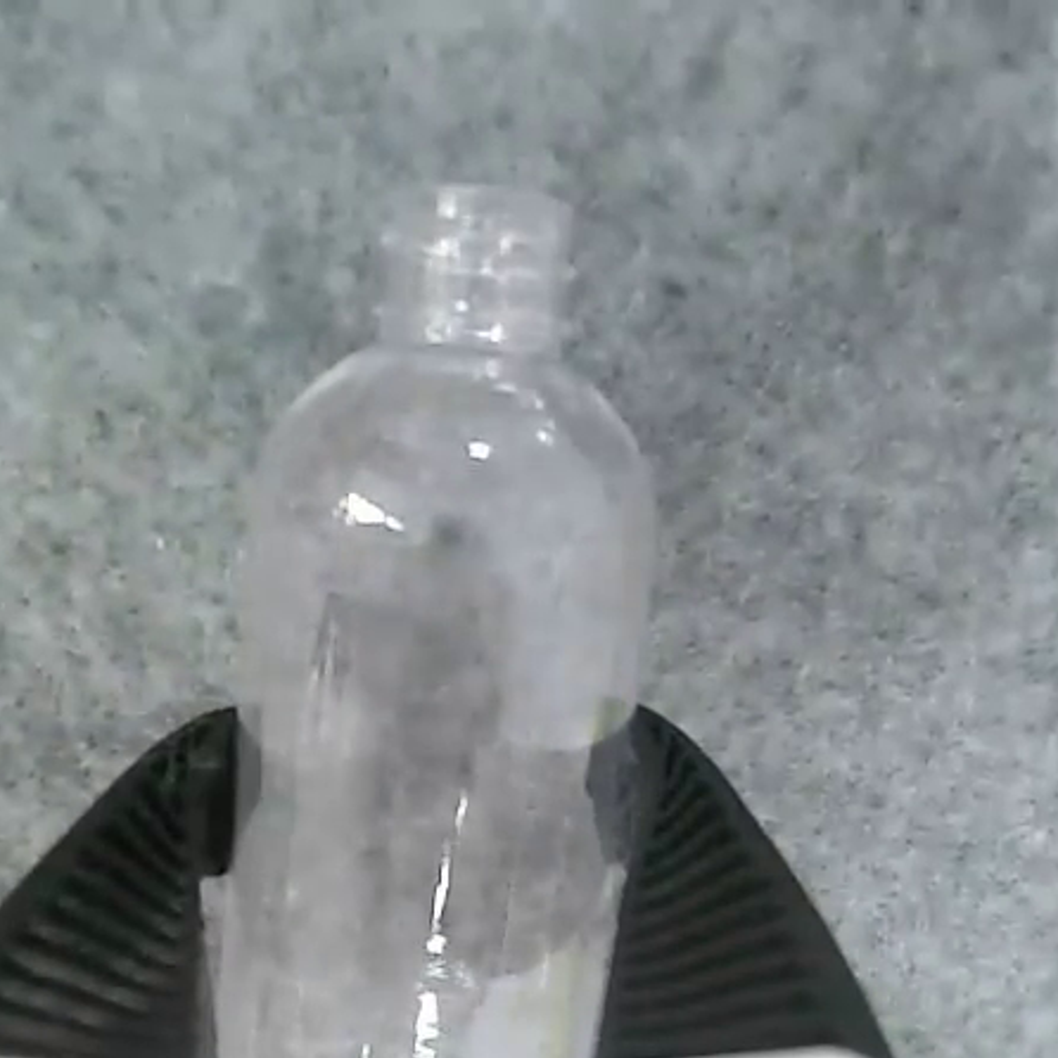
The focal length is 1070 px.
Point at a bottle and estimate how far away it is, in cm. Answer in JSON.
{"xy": [454, 520], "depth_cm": 12.7}
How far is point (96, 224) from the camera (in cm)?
12.2
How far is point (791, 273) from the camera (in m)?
0.135
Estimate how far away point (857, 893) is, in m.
0.163
